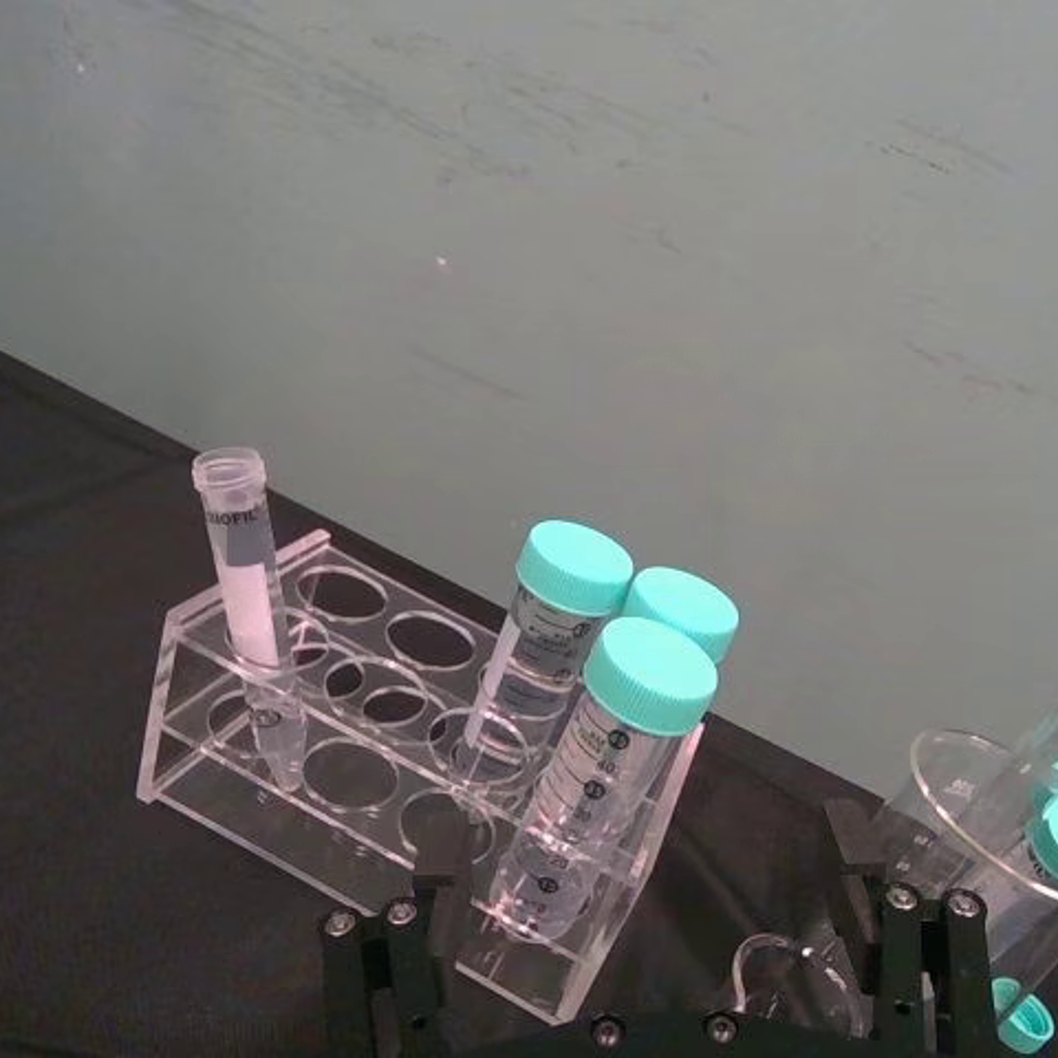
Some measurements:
the test tube at (230, 479) depth value (metres) = 0.23
